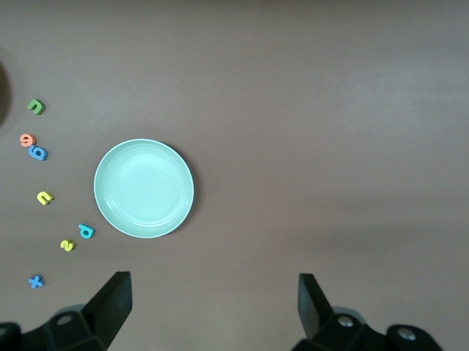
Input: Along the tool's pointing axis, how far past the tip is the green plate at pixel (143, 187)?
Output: 414mm
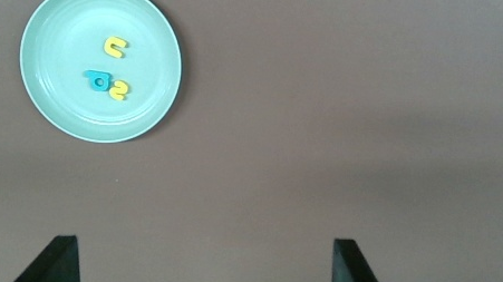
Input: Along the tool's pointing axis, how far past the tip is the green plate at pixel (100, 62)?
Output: 392mm
